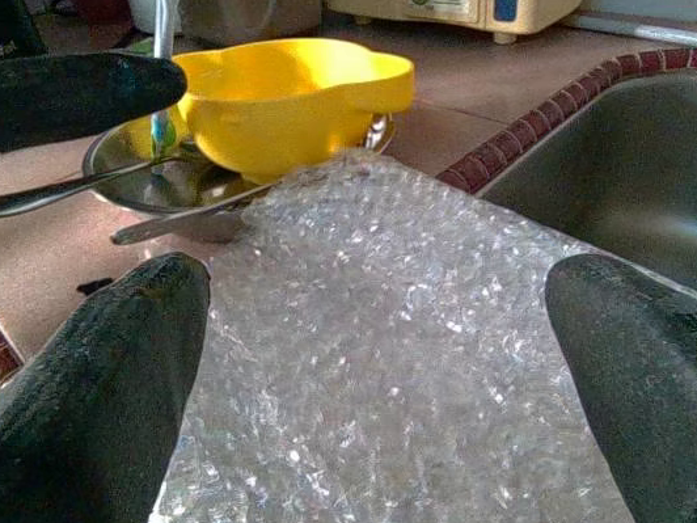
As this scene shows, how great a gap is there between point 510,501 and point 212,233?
0.538ft

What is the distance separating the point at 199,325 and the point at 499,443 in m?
0.073

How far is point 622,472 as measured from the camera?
76mm

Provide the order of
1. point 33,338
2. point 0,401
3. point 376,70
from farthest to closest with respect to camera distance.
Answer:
point 376,70, point 33,338, point 0,401

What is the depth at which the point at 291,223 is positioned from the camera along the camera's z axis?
199mm

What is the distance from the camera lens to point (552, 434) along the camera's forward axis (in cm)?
12.0

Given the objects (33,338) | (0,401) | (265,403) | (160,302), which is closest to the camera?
(0,401)

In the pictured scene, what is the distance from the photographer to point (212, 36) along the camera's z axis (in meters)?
0.481

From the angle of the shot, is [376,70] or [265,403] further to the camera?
[376,70]

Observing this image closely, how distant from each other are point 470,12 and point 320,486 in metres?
0.382

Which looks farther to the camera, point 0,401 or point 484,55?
point 484,55

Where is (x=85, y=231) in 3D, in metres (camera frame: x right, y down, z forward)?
(-0.134, -0.016, 0.270)

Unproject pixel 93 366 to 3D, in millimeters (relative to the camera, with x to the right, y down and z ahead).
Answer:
(-31, 13, 64)

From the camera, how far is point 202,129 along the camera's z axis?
0.810 feet

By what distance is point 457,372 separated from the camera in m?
0.138

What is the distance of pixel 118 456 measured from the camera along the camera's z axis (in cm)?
6.5

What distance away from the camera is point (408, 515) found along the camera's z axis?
11.4 centimetres

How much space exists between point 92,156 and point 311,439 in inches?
7.82

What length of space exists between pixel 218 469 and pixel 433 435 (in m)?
0.054

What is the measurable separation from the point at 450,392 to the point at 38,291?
7.64 inches

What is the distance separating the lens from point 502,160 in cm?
30.6

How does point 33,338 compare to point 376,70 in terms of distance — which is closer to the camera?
point 33,338

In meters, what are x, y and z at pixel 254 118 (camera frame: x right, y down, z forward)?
(-0.042, -0.065, 0.237)
